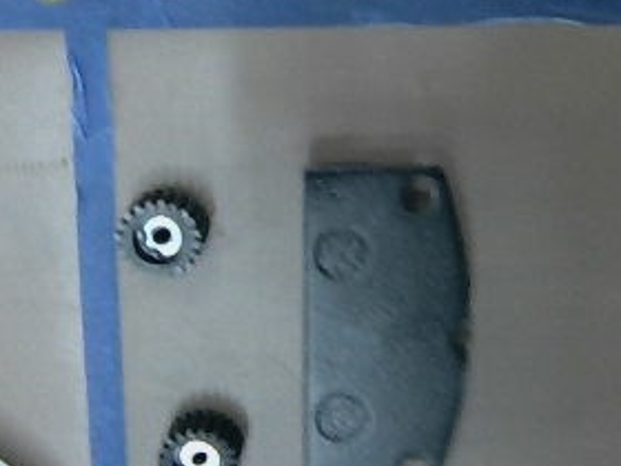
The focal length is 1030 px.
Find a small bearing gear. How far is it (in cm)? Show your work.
Pixel: (163, 231)
Edges: (134, 206), (197, 256)
Apparent size = √((197 − 134)² + (256 − 206)²) = 80 px
Real size ≈ 2.0 cm
Depth = focal length × real size / apparent size = 1030 × 2.0 / 80 = 25.8 cm
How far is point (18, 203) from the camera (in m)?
0.262
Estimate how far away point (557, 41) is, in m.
0.247
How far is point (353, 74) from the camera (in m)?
0.251
